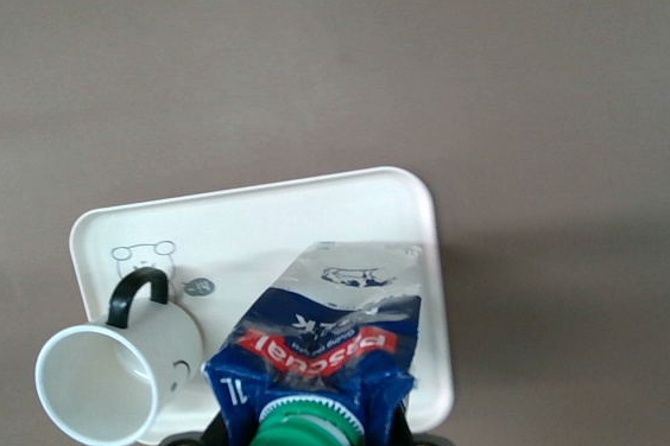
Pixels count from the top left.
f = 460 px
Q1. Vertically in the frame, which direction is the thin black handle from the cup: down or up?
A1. Up

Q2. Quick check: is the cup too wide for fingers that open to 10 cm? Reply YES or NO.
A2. NO

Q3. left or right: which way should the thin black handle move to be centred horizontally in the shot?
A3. Right

